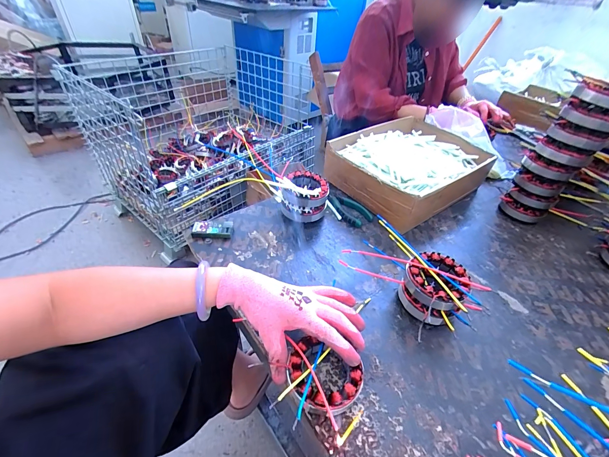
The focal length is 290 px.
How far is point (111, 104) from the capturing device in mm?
1100

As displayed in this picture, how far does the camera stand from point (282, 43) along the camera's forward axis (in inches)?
71.86

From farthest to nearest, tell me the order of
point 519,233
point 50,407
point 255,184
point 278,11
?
1. point 278,11
2. point 255,184
3. point 519,233
4. point 50,407

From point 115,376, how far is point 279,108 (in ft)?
4.67

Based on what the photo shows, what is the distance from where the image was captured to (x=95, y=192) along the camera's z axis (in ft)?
5.02

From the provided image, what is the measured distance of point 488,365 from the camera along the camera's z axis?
0.38m

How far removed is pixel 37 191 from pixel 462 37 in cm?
242.2

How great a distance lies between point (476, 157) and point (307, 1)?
4.850ft

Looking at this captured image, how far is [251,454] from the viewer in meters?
0.75

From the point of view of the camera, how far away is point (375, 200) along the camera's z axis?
0.57 m

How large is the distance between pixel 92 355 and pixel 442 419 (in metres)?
0.40

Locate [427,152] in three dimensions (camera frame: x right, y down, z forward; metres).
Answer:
(0.287, -0.178, 0.677)

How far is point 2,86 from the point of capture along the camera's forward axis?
1722 mm

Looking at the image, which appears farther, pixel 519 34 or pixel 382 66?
pixel 519 34

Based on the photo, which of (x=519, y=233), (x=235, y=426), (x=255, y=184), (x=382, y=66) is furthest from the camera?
(x=255, y=184)

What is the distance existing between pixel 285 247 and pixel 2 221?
1621mm

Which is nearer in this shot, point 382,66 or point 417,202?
point 417,202

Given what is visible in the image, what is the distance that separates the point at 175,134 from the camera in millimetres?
1566

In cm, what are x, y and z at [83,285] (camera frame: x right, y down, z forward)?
(-23.3, 6.1, 31.3)

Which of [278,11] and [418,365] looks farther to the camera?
[278,11]

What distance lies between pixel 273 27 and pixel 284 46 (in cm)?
18.7

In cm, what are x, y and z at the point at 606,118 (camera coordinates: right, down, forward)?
(49.9, -18.2, 47.6)

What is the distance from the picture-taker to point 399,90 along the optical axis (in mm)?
936
